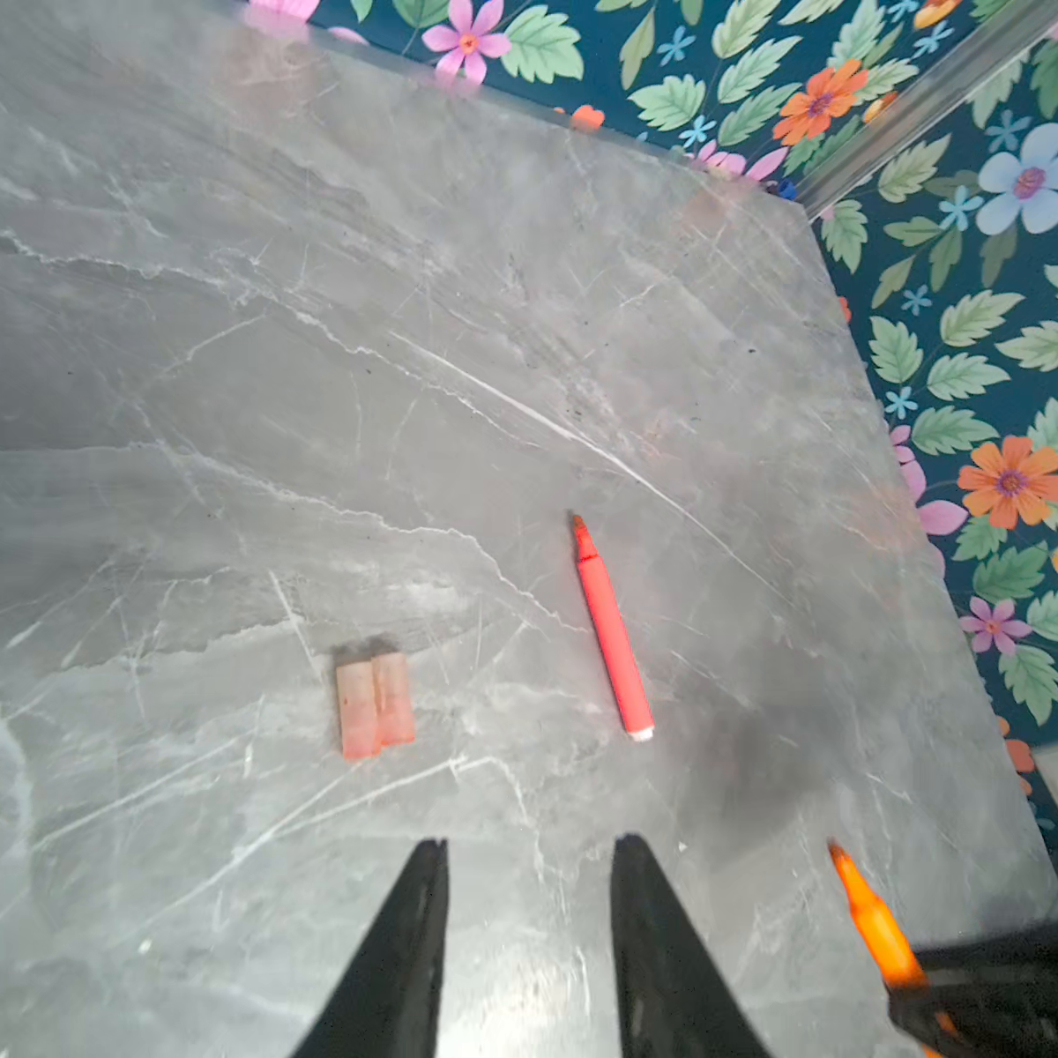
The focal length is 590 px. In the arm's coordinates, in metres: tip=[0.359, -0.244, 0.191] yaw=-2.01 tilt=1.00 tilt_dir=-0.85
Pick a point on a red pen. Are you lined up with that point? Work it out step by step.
Red pen: pixel (595, 578)
Where the gripper would land if lowered vertically: (283, 842)
Offset right in the picture ≈ 0.146 m
Offset up in the picture ≈ 0.125 m
Picture right, in the arm's axes = (cos(yaw), sin(yaw)) = (cos(-2.01), sin(-2.01)) = (-0.425, -0.905)
Picture up, in the arm's axes = (-sin(yaw), cos(yaw)) = (0.905, -0.425)
Move = offset right × picture right + offset up × picture up = 0.146 × (-0.425, -0.905) + 0.125 × (0.905, -0.425) = (0.051, -0.185) m
New position = tip + move = (0.359, -0.244) + (0.051, -0.185) = (0.410, -0.429) m
Distance to move = √(0.051² + (-0.185)²) = 0.192 m
Lined up (within 0.02 m)? 0.192 ≥ 0.02, so no
